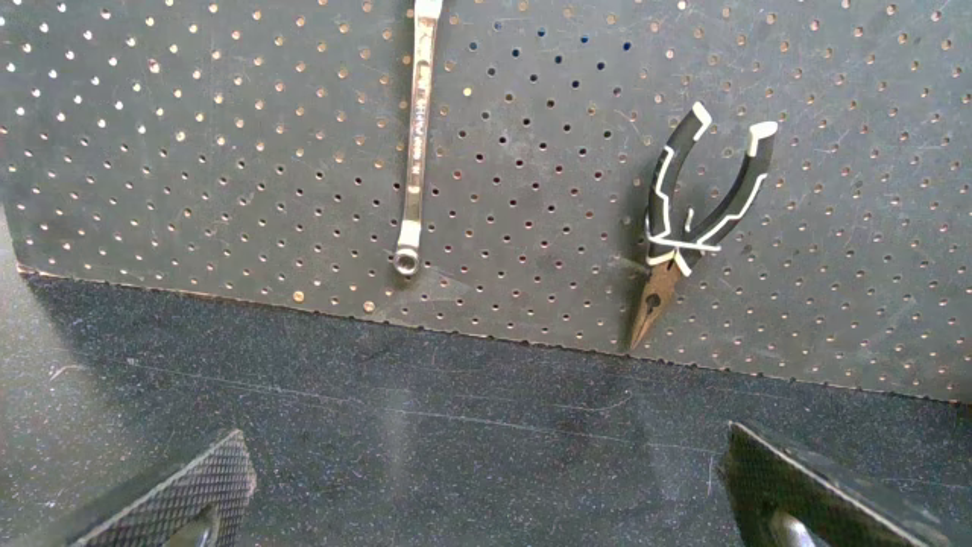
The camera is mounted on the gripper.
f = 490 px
What forward distance along the approach axis separates the fingertips from the wrench at x=416, y=137 in metres? Answer: 0.24
Align with the pliers at x=662, y=278: left or right? Answer: right
Move the jaws to point at the wrench at x=416, y=137: how far each way in metres? Count right and up as positive. Answer: -0.05, 0.01
Along the approach axis only, how far from the fingertips to the pliers at x=662, y=278 in metres? Answer: 0.22
